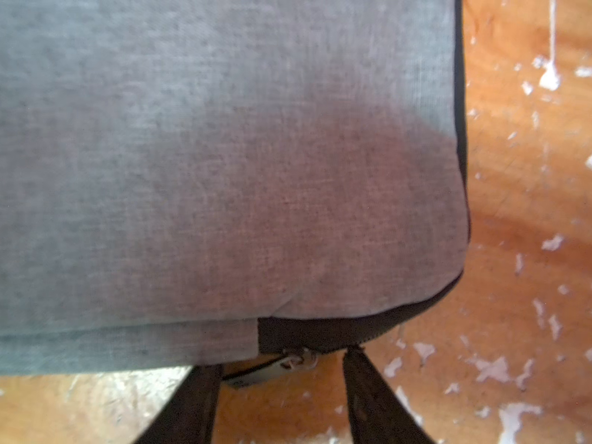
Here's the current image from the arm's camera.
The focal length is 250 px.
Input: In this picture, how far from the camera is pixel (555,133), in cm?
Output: 12.6
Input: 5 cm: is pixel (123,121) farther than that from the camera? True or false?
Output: True
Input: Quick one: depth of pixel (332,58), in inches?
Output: 4.1
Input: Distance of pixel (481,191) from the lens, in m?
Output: 0.118
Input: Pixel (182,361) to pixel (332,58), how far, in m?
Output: 0.125
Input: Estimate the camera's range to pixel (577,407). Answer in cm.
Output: 11.5
